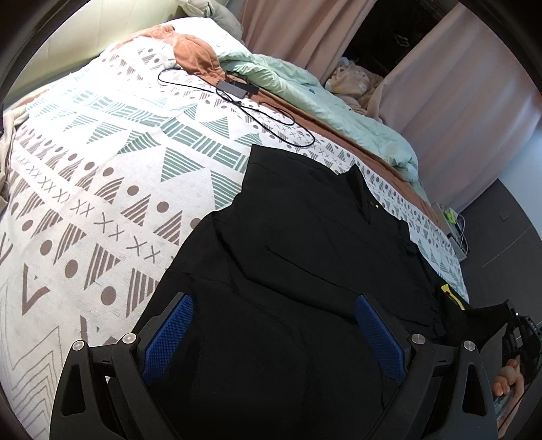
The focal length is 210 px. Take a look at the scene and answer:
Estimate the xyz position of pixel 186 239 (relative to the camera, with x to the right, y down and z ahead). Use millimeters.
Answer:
(-82, 4, 189)

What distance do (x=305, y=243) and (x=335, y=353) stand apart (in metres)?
0.133

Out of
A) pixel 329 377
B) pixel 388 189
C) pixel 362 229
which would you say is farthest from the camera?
pixel 388 189

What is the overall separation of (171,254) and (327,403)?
0.205m

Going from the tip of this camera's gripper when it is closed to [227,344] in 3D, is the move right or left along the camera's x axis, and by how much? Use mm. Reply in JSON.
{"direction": "left", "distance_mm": 34}

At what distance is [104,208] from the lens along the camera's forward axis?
157mm

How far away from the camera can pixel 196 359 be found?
12.6cm

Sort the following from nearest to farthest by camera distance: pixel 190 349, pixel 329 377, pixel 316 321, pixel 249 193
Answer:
pixel 190 349
pixel 329 377
pixel 316 321
pixel 249 193

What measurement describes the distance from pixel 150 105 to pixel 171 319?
1.343 feet

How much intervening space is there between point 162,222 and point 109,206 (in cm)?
6.2

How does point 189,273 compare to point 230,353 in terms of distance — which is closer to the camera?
point 230,353

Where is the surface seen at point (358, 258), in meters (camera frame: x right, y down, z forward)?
(0.129, 0.035, 0.291)

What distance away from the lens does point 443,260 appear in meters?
0.552

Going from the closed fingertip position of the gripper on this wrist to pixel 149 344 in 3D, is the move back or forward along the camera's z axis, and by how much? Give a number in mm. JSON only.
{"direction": "back", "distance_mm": 68}

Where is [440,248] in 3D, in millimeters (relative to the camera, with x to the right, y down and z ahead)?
(629, 52, 590)

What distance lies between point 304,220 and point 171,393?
24.3 cm

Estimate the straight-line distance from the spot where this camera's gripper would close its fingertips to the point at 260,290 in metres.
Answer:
0.063

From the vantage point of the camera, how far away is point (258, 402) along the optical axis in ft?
0.411

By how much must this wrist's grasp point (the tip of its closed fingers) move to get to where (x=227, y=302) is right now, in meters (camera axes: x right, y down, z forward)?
(-0.037, 0.021, 0.033)

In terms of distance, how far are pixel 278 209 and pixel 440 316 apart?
42.4 cm

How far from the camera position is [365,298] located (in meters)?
0.099

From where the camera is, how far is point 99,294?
0.388 feet

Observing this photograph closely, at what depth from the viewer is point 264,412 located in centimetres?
12.1

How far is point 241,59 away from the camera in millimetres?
591

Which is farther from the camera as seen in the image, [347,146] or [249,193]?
[347,146]

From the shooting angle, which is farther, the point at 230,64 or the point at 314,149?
the point at 230,64

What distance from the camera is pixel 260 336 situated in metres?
0.160
